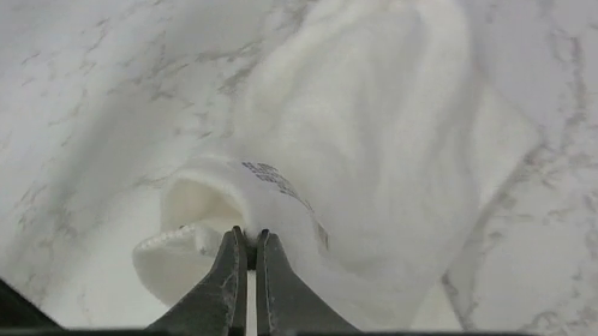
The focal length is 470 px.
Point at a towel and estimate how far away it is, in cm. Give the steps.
Position in the image: (372, 144)
Opposite edges: (234, 110), (478, 216)
Span in the image = √((478 − 234)² + (216 − 110)²) = 266 px
True span ≈ 23.1 cm
Distance = focal length × true span / span in the image = 470 × 23.1 / 266 = 40.8 cm
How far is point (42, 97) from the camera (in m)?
0.507
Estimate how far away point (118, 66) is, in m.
0.498
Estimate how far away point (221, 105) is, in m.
0.457
